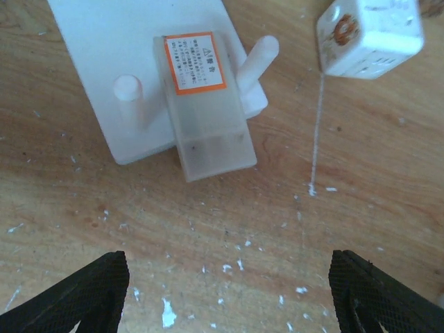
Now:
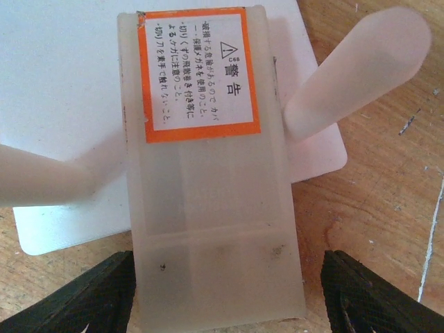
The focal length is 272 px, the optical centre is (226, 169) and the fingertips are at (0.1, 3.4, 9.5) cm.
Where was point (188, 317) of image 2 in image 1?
[206, 168]
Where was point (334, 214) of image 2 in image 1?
[266, 134]
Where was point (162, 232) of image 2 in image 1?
[190, 133]
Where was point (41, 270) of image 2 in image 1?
[116, 177]
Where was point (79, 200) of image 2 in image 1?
[140, 131]
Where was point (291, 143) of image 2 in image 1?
[241, 96]
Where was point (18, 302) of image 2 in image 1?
[107, 194]
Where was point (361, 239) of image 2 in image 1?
[281, 146]
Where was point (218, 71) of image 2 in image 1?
[204, 61]
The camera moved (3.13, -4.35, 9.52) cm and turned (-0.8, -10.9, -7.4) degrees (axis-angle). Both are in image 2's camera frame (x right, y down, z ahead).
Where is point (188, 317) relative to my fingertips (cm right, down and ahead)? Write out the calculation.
In image 1: (206, 168)
Lens distortion: small
Corrected for the turn = (206, 168) rotated by (0.8, 10.9, 7.4) degrees = (258, 165)
Shift in y = 165 − 317 = -152 px
Pixels from centre = 165 − 169 = -4 px
Depth = (focal length × move down − pixels from centre × move ahead) ÷ shift = (272 × (-4.35) − (-4) × 9.52) ÷ (-152) = (-1183.2 − (-38.08)) ÷ (-152) = -1145.12 ÷ (-152) = 7.5 cm
Right of the camera = (x − centre x) × depth ÷ focal length = (188 − 226) × 7.5 ÷ 272 = -1.0 cm
Down from the camera = (y − centre y) × depth ÷ focal length = (317 − 169) × 7.5 ÷ 272 = 4.1 cm
From the fingertips = (right, down, depth) − fingertips = (-1.0, 4.1, 7.5) − (0.1, 3.4, 9.5) = (-1.1, 0.7, -2.0) cm
Between the fingers? yes
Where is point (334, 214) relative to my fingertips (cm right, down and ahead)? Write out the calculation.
In image 1: (266, 134)
Lens distortion: small
Corrected for the turn = (266, 134) rotated by (0.8, 10.9, 7.4) degrees = (326, 137)
Shift in y = 137 − 214 = -77 px
Pixels from centre = 137 − 169 = -32 px
Depth = (focal length × move down − pixels from centre × move ahead) ÷ shift = (272 × (-4.35) − (-32) × 9.52) ÷ (-77) = (-1183.2 − (-304.64)) ÷ (-77) = -878.56 ÷ (-77) = 11.4 cm
Right of the camera = (x − centre x) × depth ÷ focal length = (334 − 226) × 11.4 ÷ 272 = 4.5 cm
Down from the camera = (y − centre y) × depth ÷ focal length = (214 − 169) × 11.4 ÷ 272 = 1.9 cm
From the fingertips = (right, down, depth) − fingertips = (4.5, 1.9, 11.4) − (0.1, 3.4, 9.5) = (4.4, -1.5, 1.9) cm
Between the fingers? no
